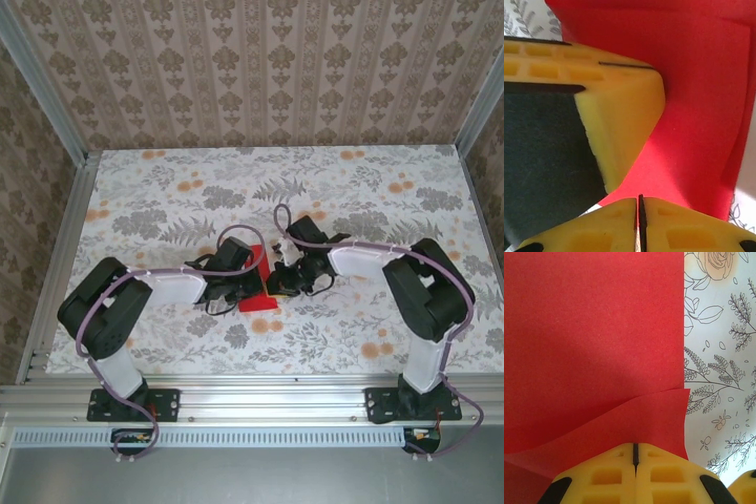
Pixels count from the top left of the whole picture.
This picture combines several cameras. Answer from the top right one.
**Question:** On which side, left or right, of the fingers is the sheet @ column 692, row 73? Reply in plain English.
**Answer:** Horizontally, the sheet @ column 692, row 73 is offset from the gripper to the right.

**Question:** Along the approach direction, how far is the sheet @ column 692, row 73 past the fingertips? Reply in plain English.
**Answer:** Counting only the direction the gripper points, the sheet @ column 692, row 73 is ahead of the jaw tips by 0.019 m.

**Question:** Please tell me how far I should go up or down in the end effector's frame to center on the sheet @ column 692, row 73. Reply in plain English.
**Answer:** Relative to where the jaws point in the wrist view, the sheet @ column 692, row 73 is 0.041 m up.

